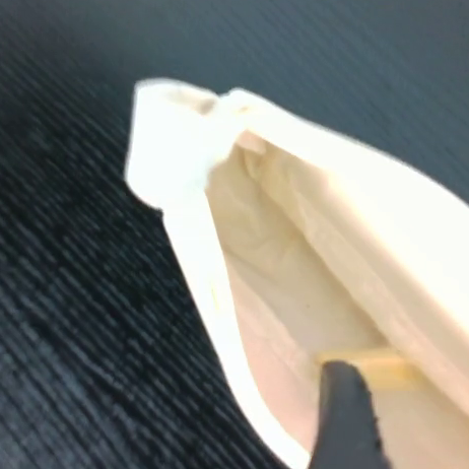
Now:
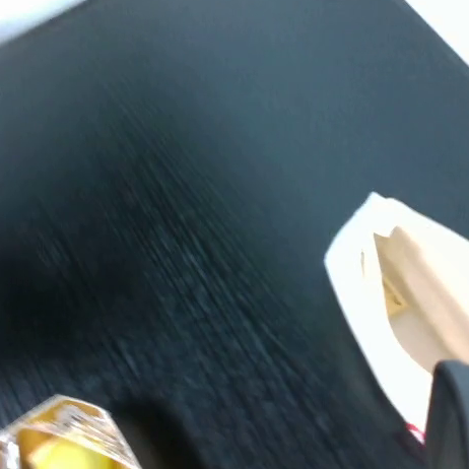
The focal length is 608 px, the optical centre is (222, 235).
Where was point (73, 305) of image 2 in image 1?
out of view
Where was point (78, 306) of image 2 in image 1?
out of view
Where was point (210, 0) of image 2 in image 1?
out of view
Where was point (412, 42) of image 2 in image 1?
out of view
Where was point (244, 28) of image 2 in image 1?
out of view
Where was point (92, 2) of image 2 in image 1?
out of view
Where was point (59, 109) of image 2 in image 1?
out of view
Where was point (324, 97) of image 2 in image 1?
out of view
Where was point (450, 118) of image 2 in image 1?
out of view
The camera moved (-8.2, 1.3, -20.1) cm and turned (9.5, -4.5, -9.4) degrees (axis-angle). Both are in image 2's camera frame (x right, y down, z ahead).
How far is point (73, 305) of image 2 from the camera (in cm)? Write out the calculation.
Match in image 1: out of view, so can't triangulate
Estimated depth ≈ 46.5 cm
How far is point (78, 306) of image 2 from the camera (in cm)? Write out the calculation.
Match in image 1: out of view, so can't triangulate
Estimated depth ≈ 46.5 cm
